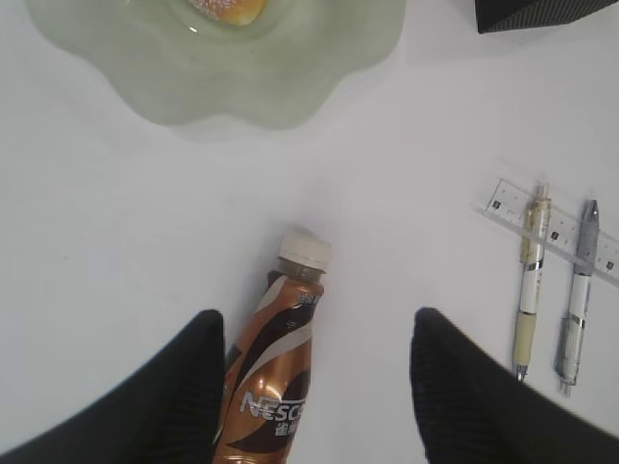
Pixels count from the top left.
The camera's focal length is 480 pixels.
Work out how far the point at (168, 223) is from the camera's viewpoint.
Close to 320 millimetres.
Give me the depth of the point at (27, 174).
Approximately 305 millimetres.
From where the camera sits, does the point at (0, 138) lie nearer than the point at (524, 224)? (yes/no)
yes
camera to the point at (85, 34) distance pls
Depth: 296 millimetres.
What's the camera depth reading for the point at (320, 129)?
Somewhere near 328 millimetres.
